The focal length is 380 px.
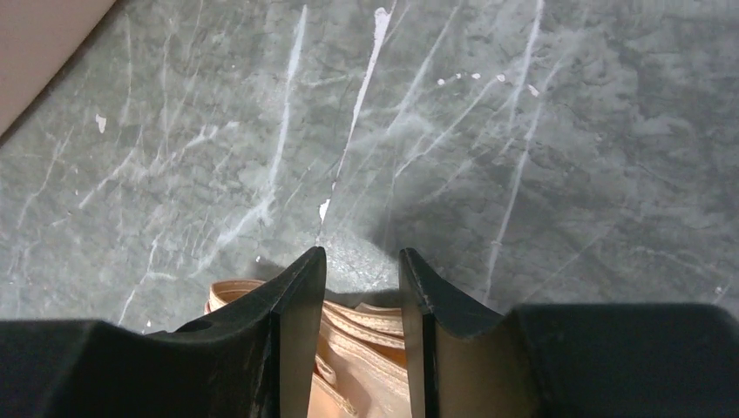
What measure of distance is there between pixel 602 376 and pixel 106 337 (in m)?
0.042

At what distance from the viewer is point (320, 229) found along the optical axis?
17.8 cm

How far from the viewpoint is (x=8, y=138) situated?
1.004ft

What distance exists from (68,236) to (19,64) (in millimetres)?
123

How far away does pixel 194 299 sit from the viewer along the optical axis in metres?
0.225

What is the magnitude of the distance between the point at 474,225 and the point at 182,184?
0.167 metres

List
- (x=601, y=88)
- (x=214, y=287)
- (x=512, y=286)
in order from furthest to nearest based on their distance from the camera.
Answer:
(x=214, y=287) → (x=512, y=286) → (x=601, y=88)

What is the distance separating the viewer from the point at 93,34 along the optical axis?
236 millimetres

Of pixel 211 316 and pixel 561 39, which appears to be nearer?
pixel 211 316

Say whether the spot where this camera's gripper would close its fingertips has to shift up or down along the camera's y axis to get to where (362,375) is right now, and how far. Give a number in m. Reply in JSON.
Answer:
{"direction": "down", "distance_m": 0.056}

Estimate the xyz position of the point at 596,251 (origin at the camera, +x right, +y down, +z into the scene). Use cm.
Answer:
(7.5, 1.5, 12.7)

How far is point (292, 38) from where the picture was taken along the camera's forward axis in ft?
0.562

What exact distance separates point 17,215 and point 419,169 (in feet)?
1.185

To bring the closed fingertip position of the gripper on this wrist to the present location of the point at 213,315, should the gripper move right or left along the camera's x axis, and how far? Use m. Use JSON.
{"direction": "left", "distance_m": 0.030}

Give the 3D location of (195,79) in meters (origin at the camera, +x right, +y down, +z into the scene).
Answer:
(-0.097, -0.069, 0.202)

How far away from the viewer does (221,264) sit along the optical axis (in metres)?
0.211

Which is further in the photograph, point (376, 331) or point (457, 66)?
point (376, 331)

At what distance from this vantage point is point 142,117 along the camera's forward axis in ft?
0.742

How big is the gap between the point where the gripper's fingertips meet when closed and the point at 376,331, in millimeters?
39

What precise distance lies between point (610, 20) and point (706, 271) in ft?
0.272

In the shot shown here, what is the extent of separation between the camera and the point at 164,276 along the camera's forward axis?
23.6 cm

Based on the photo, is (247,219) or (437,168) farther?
(247,219)

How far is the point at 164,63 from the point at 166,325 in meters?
0.161

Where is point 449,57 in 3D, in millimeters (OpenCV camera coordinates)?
(27, -56, 141)

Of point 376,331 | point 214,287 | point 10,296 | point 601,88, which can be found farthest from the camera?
point 10,296

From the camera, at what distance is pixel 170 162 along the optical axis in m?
0.220

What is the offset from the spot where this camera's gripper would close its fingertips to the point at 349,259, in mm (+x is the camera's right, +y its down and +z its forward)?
(-6, 5, 23)
